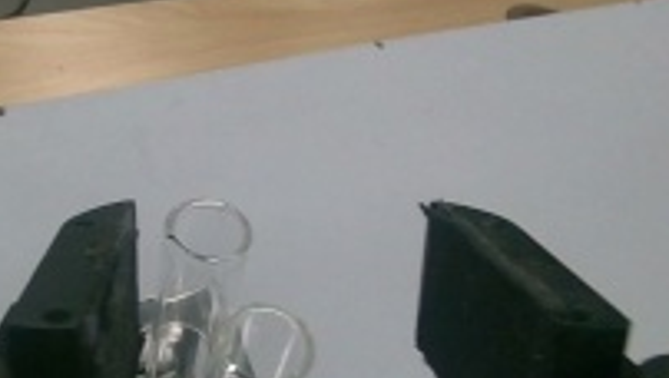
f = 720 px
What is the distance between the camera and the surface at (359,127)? It's about 0.345 m away.
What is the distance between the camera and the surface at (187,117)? It's about 0.322 m away.
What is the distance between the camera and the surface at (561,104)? It's about 0.396 m away.
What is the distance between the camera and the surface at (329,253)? It's about 0.282 m away.
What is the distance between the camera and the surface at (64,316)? It's about 0.073 m away.
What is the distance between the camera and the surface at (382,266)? It's about 0.282 m away.
